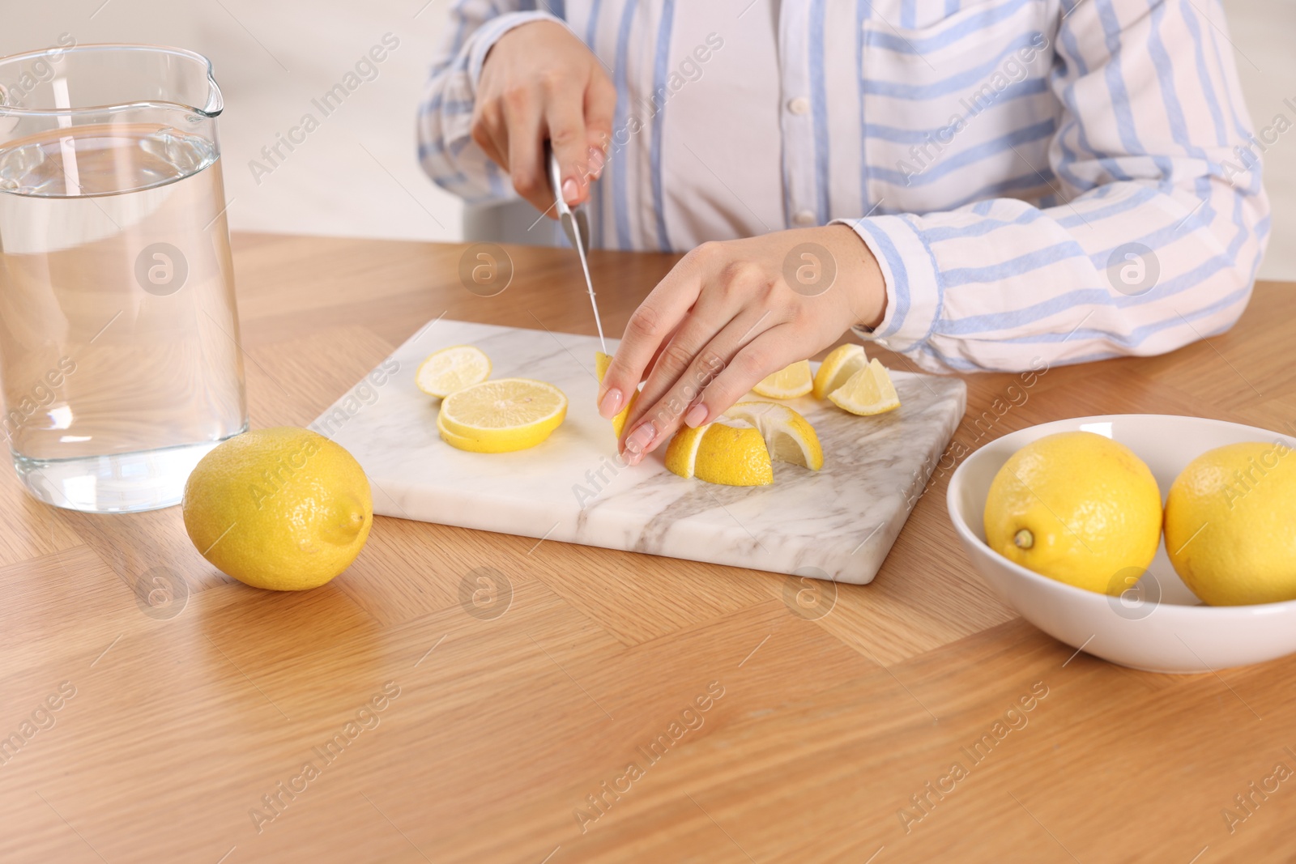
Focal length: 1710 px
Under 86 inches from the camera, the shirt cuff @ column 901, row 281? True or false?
True
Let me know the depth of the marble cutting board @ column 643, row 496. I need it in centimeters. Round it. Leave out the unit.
79
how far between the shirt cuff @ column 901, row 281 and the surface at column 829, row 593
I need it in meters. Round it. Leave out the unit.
0.21
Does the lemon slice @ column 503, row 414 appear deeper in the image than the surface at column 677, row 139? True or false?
False
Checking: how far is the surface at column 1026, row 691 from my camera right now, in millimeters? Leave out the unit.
677
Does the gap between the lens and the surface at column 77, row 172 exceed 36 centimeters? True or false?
True
